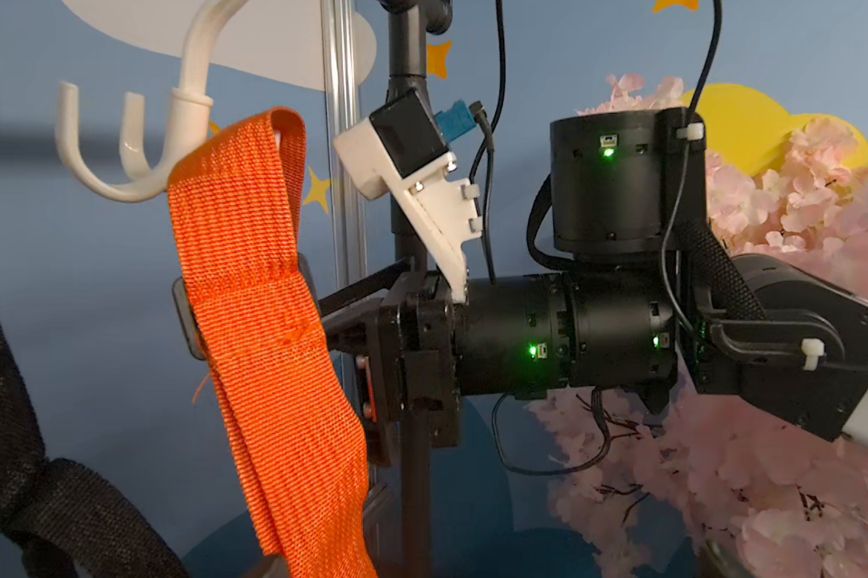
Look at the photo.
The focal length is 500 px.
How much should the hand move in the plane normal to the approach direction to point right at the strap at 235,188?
left by 0.08 m and up by 0.04 m
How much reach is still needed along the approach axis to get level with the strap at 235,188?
approximately 0.09 m
